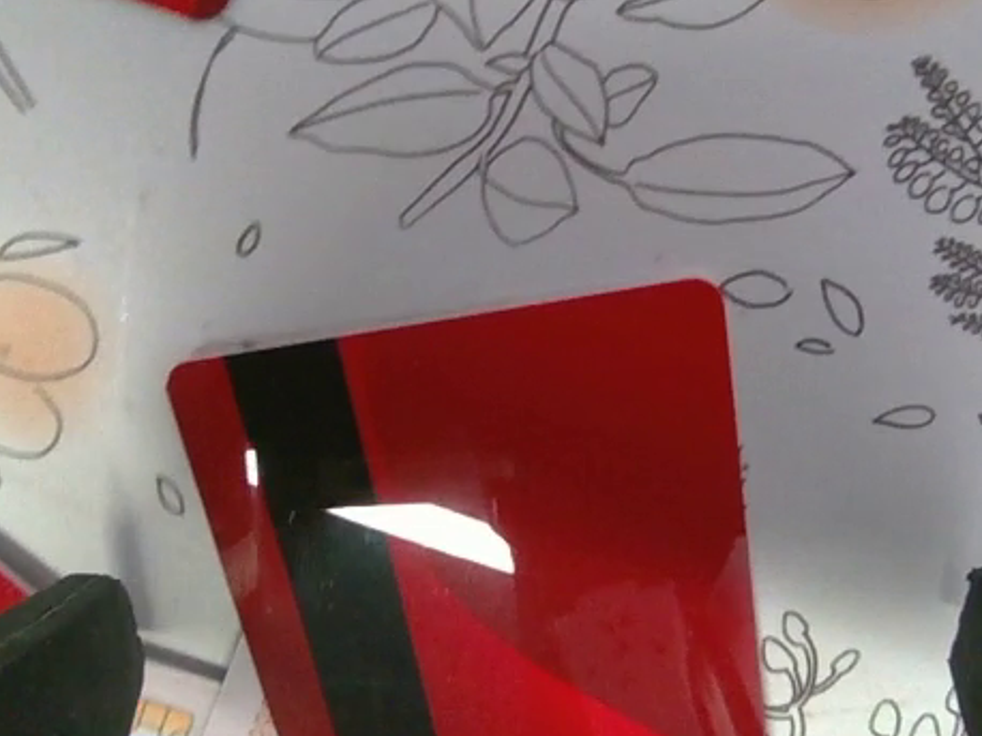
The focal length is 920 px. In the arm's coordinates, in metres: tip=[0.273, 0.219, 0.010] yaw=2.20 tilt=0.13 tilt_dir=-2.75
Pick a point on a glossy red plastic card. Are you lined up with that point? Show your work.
Glossy red plastic card: pixel (472, 470)
Where the gripper would land: (553, 601)
Error right in the picture ≈ -0.008 m
Error up in the picture ≈ 0.017 m
Picture right, in the arm's axes = (cos(yaw), sin(yaw)) = (cos(2.20), sin(2.20)) = (-0.589, 0.808)
Picture up, in the arm's axes = (-sin(yaw), cos(yaw)) = (-0.808, -0.589)
Move = error right * picture right + error up * picture up = -0.008 * (-0.589, 0.808) + 0.017 * (-0.808, -0.589) = (-0.009, -0.016) m
Target = tip + move = (0.273, 0.219) + (-0.009, -0.016) = (0.264, 0.203) m
Distance to move = sqrt((-0.009)^2 + (-0.016)^2) = 0.018 m
Lined up (within 0.02 m)? 0.018 < 0.02, so yes
